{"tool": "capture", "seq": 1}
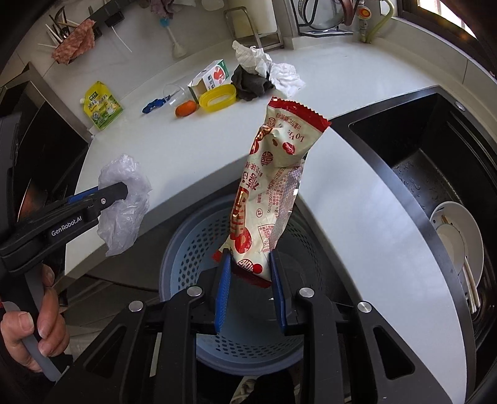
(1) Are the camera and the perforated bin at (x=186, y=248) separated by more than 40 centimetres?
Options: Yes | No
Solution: No
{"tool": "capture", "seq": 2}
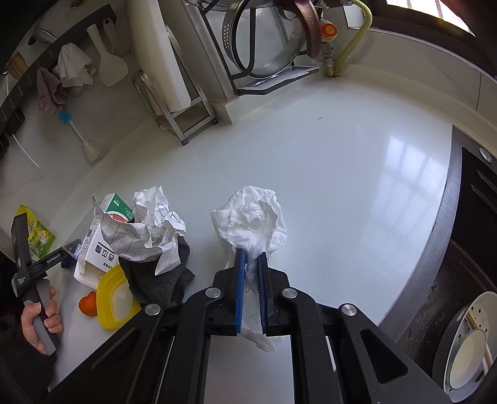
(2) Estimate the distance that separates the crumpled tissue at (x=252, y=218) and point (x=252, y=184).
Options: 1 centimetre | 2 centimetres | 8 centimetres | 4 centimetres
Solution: 8 centimetres
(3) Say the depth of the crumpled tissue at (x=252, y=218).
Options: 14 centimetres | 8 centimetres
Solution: 14 centimetres
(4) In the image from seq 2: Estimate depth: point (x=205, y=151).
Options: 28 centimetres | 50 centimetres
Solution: 28 centimetres
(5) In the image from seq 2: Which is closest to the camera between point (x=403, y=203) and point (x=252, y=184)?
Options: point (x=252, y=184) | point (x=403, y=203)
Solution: point (x=403, y=203)
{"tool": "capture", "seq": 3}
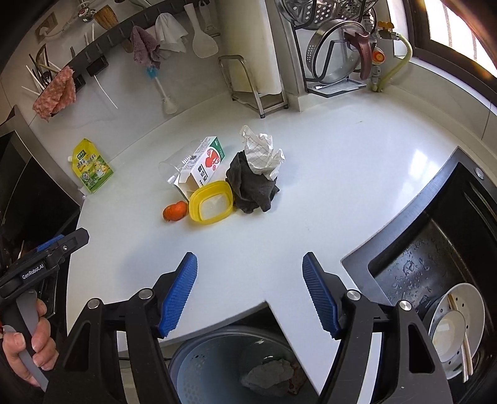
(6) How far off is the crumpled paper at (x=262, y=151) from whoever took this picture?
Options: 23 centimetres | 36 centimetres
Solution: 23 centimetres
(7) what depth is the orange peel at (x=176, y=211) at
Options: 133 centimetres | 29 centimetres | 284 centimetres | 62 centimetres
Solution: 29 centimetres
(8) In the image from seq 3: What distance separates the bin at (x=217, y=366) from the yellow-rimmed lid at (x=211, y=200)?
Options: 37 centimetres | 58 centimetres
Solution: 37 centimetres
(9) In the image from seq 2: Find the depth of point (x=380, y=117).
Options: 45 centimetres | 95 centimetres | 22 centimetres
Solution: 22 centimetres
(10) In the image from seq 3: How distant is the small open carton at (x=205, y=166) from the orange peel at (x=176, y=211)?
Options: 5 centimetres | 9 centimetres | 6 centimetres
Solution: 9 centimetres
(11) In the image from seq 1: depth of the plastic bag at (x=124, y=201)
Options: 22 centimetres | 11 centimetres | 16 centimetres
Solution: 16 centimetres
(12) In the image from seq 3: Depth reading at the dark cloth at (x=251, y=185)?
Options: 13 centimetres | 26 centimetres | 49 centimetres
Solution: 26 centimetres
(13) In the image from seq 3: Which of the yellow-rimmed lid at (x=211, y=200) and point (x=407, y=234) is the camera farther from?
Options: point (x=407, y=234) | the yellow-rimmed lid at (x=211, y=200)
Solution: the yellow-rimmed lid at (x=211, y=200)
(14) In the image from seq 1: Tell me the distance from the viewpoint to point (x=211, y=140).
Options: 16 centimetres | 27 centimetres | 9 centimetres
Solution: 27 centimetres
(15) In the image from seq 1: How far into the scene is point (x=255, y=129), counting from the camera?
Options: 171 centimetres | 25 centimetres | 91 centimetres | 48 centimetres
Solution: 25 centimetres
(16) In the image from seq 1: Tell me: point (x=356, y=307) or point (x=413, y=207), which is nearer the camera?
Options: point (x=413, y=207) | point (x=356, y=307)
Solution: point (x=356, y=307)
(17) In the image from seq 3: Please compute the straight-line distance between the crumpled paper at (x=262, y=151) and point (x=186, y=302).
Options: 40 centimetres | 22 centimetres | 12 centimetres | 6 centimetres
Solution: 22 centimetres
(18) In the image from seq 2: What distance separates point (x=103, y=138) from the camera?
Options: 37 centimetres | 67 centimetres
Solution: 37 centimetres
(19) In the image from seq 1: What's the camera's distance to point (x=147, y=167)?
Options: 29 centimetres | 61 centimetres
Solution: 29 centimetres
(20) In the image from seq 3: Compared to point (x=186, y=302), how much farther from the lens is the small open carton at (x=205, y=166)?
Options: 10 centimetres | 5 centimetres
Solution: 10 centimetres
